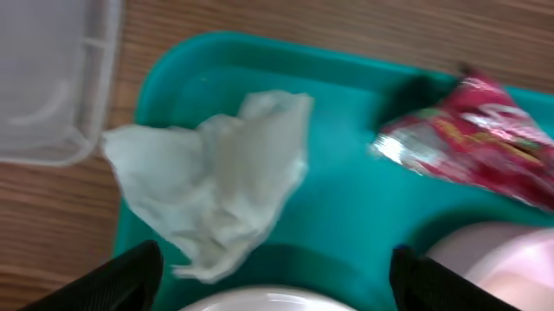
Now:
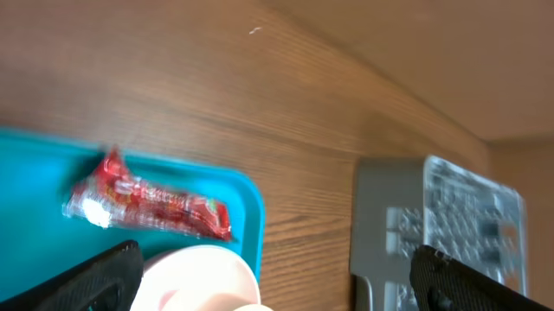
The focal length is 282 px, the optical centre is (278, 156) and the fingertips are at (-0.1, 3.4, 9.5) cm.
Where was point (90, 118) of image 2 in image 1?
[385, 37]
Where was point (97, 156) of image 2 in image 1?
[416, 83]
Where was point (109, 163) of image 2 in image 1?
[476, 86]
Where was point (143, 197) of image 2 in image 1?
[495, 142]
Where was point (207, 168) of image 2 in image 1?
out of view
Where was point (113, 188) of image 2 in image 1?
[456, 127]
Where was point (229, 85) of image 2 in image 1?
out of view
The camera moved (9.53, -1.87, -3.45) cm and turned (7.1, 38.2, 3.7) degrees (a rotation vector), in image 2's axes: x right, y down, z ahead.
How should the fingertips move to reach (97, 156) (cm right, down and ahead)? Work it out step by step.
Match in image 1: (416, 83)
Lens distortion: small
Without the rotation = (416, 83) rotated by (-7.1, -38.2, -3.7) degrees = (213, 123)
Disparity in x = 213 - 97 = 116 px
Pixels from centre = 213 - 278 = -65 px
Depth = (focal length * move right - pixels from centre * move ahead) / disparity = (282 * 9.53 - (-65) * (-3.45)) / 116 = (2687.46 - 224.25) / 116 = 2463.21 / 116 = 21.2 cm
Right of the camera = (x - centre x) * depth / focal length = (97 - 278) * 21.2 / 282 = -13.6 cm
Down from the camera = (y - centre y) * depth / focal length = (156 - 156) * 21.2 / 282 = 0.0 cm
From the fingertips = (right, down, depth) - fingertips = (-13.6, 0.0, 21.2) - (-0.1, 3.4, 9.5) = (-13.5, -3.4, 11.7) cm
If I closed now, would that point be between the fingertips? no
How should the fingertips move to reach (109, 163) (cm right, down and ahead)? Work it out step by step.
Match in image 1: (476, 86)
Lens distortion: small
Without the rotation = (476, 86) rotated by (-7.1, -38.2, -3.7) degrees = (258, 128)
Disparity in x = 258 - 109 = 149 px
Pixels from centre = 258 - 278 = -20 px
Depth = (focal length * move right - pixels from centre * move ahead) / disparity = (282 * 9.53 - (-20) * (-3.45)) / 149 = (2687.46 - 69) / 149 = 2618.46 / 149 = 17.6 cm
Right of the camera = (x - centre x) * depth / focal length = (109 - 278) * 17.6 / 282 = -10.5 cm
Down from the camera = (y - centre y) * depth / focal length = (163 - 156) * 17.6 / 282 = 0.4 cm
From the fingertips = (right, down, depth) - fingertips = (-10.5, 0.4, 17.6) - (-0.1, 3.4, 9.5) = (-10.4, -3.0, 8.1) cm
If I closed now, would that point be between the fingertips? no
